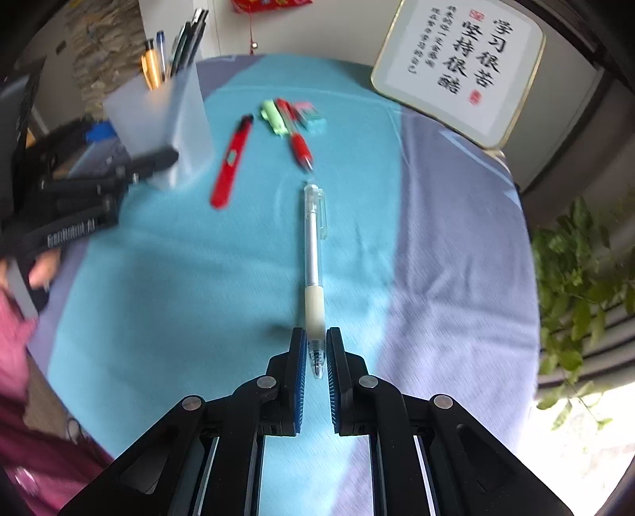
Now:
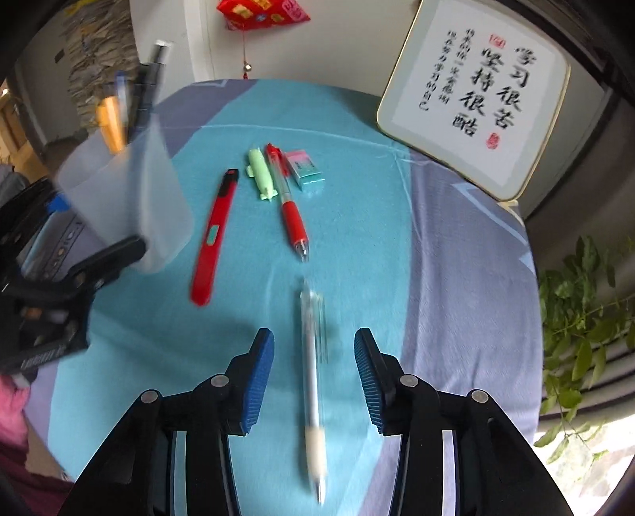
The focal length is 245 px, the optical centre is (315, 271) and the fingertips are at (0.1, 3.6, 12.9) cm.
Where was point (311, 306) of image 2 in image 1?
[313, 195]
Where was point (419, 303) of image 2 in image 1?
[410, 210]
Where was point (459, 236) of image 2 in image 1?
[446, 170]
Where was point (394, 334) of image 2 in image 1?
[388, 231]
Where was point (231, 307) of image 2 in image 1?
[245, 208]
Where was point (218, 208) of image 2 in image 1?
[236, 140]
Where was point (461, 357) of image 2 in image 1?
[453, 257]
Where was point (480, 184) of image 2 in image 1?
[465, 133]
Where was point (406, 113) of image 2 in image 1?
[397, 76]
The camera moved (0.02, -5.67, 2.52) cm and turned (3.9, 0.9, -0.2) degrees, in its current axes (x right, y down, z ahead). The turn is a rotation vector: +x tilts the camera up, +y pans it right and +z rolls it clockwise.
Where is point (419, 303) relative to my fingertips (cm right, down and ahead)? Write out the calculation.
Same point in image 1: (410, 210)
Lens distortion: too large to triangulate
Estimated depth ≈ 15.5 cm
Right of the camera ≈ 7.0 cm
Down from the camera ≈ 2.2 cm
Offset = (right, down, depth) − fingertips = (7.0, 2.2, 15.5) − (0.1, 3.6, 12.9) = (6.9, -1.4, 2.6) cm
If I closed now, would that point be between the fingertips? no
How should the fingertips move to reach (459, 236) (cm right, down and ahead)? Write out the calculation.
Same point in image 1: (446, 170)
Lens distortion: too large to triangulate
Estimated depth ≈ 18.4 cm
Right of the camera ≈ 12.5 cm
Down from the camera ≈ -3.0 cm
Offset = (right, down, depth) − fingertips = (12.5, -3.0, 18.4) − (0.1, 3.6, 12.9) = (12.4, -6.6, 5.5) cm
If I closed now, would that point be between the fingertips? no
